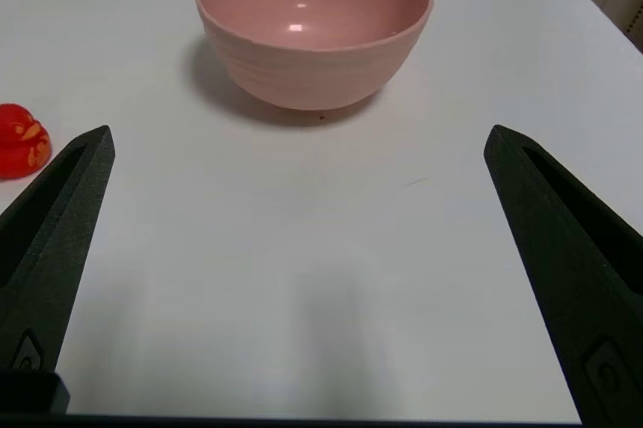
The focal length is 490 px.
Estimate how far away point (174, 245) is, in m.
0.263
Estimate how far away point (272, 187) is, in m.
0.292
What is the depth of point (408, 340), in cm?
22.3
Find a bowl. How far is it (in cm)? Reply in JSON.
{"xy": [316, 7], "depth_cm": 38.7}
